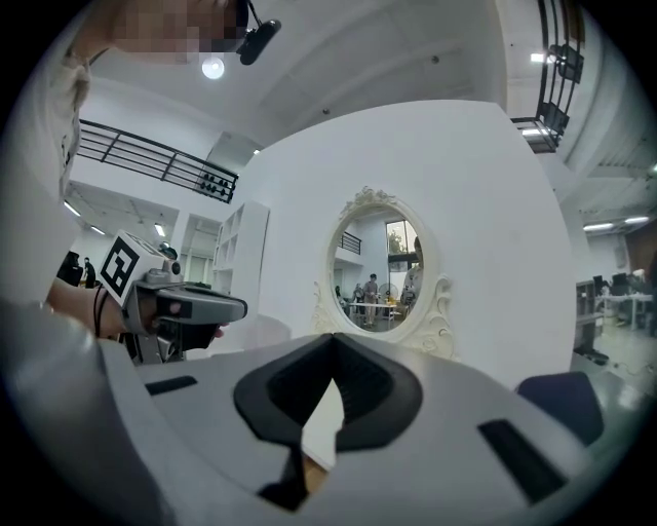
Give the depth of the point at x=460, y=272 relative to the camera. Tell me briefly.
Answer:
About 427 mm.
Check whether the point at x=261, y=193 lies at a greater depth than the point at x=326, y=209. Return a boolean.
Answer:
True
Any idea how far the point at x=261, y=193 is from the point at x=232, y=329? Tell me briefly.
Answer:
About 1532 mm.
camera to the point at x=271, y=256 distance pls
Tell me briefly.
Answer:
Estimated at 1222 mm.
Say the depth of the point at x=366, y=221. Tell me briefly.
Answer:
713 mm from the camera.
